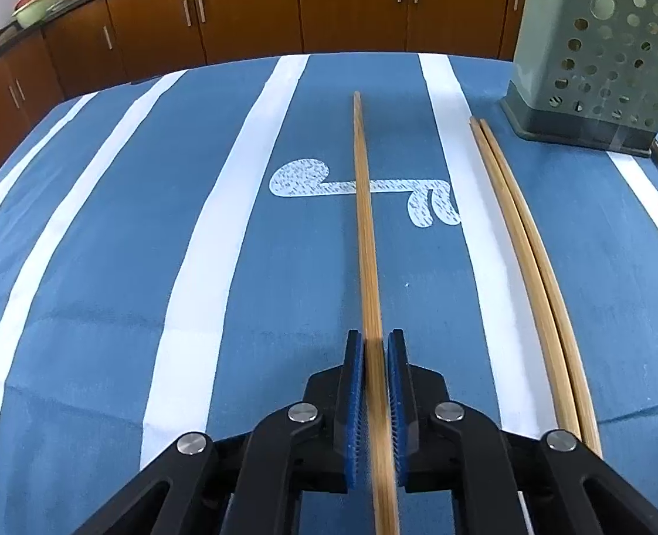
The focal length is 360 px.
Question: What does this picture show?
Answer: A black two-fingered gripper is positioned around a thin wooden stick on a blue and white cloth, with two more sticks and a perforated container to the right.

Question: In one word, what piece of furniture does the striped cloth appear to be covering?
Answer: Table

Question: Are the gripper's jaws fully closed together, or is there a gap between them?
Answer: Slightly open, with a gap

Question: Between the surface at 370,176 and the green perforated holder at 606,64, what's the distance (mm)?
Answer: 173

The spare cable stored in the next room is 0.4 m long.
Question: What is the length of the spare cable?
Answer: 0.4 m

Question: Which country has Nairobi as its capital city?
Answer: Kenya

